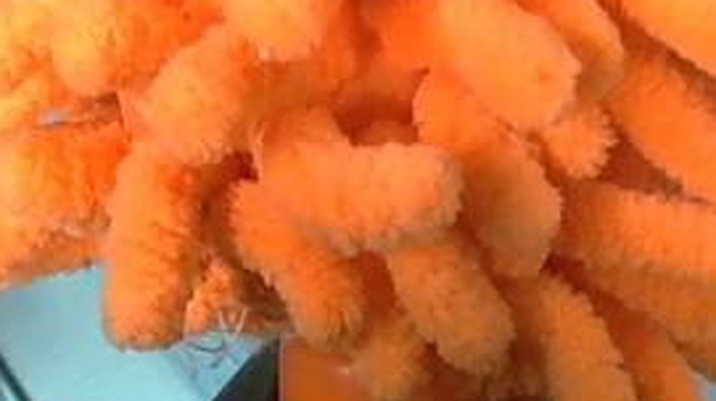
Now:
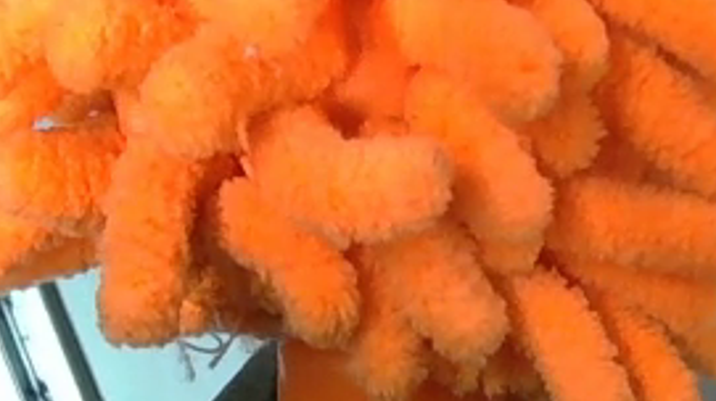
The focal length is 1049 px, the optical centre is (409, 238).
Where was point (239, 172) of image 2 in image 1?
moved
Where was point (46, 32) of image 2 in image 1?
moved
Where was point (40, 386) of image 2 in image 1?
out of view
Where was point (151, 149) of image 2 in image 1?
moved
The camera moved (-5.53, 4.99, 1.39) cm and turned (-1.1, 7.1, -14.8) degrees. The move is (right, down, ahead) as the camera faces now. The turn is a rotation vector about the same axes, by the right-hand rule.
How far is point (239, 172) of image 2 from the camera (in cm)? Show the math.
In image 1: it moved, so can't triangulate
Depth by eye ≈ 9.3 cm
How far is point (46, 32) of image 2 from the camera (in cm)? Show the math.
In image 1: it moved, so can't triangulate
Depth by eye ≈ 8.7 cm
